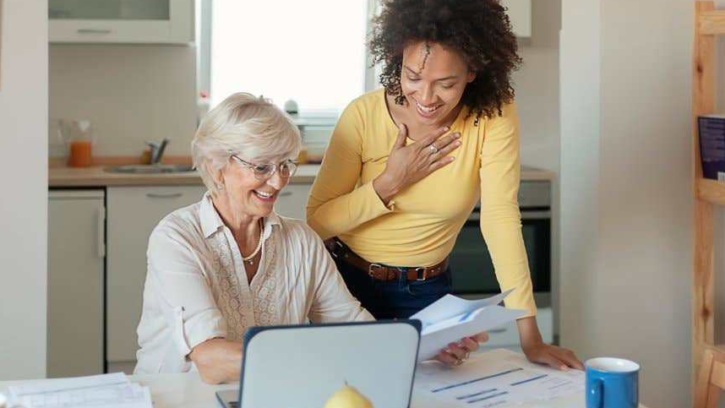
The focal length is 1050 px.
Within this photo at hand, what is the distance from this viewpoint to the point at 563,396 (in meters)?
1.79

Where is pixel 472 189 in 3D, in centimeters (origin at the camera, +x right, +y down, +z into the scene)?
(24, -3, 231)

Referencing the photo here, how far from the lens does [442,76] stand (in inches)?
83.0

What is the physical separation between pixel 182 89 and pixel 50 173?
763mm

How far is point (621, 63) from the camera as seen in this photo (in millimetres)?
2975

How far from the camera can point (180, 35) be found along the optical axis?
4434 millimetres

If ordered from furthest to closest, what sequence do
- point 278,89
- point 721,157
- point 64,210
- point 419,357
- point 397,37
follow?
point 278,89 > point 64,210 > point 721,157 > point 397,37 > point 419,357

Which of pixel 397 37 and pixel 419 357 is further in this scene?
pixel 397 37

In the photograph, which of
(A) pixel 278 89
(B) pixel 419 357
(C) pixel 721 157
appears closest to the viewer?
(B) pixel 419 357

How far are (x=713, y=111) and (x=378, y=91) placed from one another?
1152mm

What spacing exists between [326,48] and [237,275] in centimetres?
305

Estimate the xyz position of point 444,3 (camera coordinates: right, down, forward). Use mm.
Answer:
(169, -410, 2142)

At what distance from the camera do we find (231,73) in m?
4.93

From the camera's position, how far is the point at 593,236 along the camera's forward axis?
3016mm

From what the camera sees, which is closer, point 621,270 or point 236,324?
point 236,324

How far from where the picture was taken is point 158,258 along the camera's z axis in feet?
6.44

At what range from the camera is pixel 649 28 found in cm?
299

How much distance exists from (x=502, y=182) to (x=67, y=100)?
300 cm

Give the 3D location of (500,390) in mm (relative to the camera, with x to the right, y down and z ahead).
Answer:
(240, 323, 1828)

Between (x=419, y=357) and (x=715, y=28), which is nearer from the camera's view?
(x=419, y=357)

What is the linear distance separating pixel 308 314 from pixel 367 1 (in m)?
3.03

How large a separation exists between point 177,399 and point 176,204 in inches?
98.5

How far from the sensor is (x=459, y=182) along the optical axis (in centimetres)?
229
